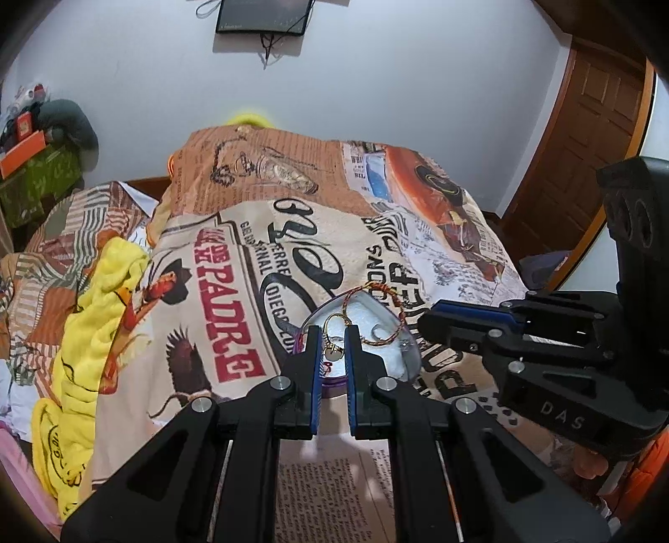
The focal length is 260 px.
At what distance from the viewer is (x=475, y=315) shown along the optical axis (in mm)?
128

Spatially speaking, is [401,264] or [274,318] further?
[401,264]

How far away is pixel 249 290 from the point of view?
0.773 ft

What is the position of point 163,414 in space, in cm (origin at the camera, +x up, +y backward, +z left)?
(-10.4, -13.1, 12.2)

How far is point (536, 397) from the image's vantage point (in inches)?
2.42

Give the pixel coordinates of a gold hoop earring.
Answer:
(335,334)

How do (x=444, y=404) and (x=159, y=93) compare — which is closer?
(x=444, y=404)

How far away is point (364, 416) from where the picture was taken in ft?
0.223

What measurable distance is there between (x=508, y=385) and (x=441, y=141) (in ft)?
5.521

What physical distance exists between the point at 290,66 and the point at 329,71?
19.1cm

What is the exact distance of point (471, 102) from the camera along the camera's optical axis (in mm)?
1199

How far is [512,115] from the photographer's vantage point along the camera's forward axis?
128.6cm

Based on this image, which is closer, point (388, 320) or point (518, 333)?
point (518, 333)

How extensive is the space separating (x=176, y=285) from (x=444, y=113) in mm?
1622

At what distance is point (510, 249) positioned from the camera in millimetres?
1702

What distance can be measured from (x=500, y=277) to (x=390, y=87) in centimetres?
119.7

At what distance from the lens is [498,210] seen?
6.330 ft

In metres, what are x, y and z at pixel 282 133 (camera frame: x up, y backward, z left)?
(0.356, -0.600, 0.139)
